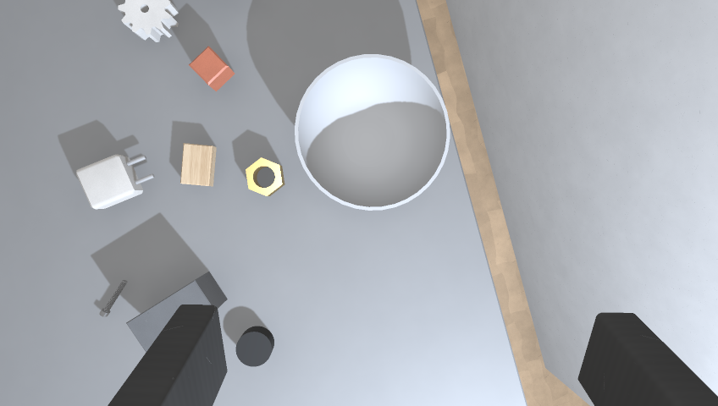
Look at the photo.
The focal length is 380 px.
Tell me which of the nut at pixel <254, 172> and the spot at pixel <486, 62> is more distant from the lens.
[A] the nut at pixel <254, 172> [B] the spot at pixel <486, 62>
B
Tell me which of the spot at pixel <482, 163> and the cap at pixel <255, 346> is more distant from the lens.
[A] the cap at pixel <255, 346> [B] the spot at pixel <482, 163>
B
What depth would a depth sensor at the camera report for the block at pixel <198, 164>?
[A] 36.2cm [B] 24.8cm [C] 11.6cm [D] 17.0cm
A
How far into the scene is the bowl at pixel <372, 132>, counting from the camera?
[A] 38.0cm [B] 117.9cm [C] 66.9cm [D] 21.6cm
A
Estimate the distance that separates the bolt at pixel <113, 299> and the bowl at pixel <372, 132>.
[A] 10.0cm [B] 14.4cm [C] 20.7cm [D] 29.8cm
D
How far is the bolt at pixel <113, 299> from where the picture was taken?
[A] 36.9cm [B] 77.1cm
A
